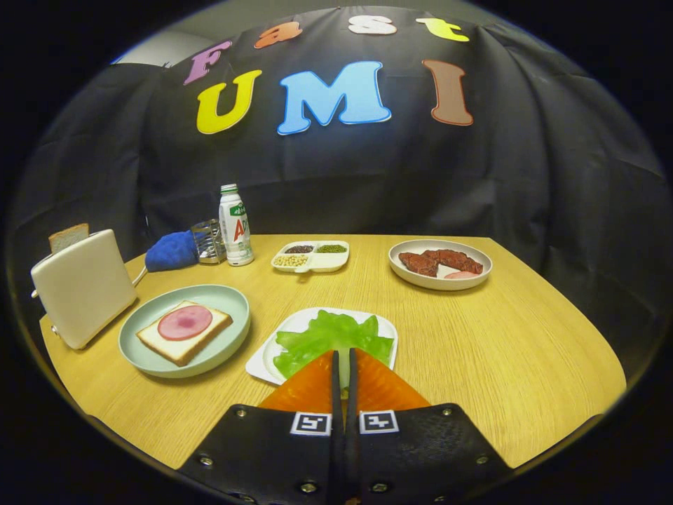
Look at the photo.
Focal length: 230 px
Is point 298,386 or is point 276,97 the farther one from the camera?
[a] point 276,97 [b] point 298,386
a

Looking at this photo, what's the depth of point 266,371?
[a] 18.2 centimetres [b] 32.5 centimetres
a

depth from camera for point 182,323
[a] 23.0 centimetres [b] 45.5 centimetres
a

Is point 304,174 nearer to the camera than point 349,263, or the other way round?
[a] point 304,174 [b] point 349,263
b

